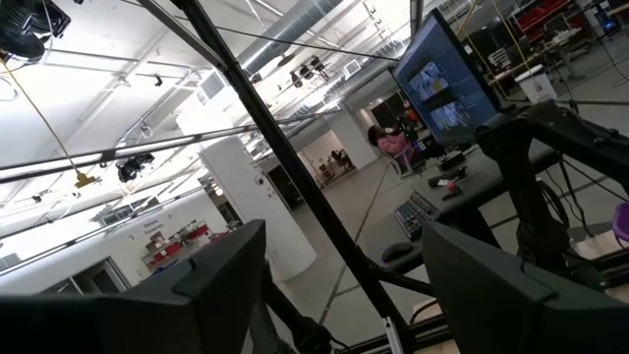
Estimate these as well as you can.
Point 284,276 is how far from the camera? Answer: 4.57 m
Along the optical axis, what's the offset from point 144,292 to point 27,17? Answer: 1.75 m
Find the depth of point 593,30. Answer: 4.77 m
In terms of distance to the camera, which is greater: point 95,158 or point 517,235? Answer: Point 95,158
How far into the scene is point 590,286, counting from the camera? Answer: 0.61 m
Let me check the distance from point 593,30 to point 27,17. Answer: 6.67 m
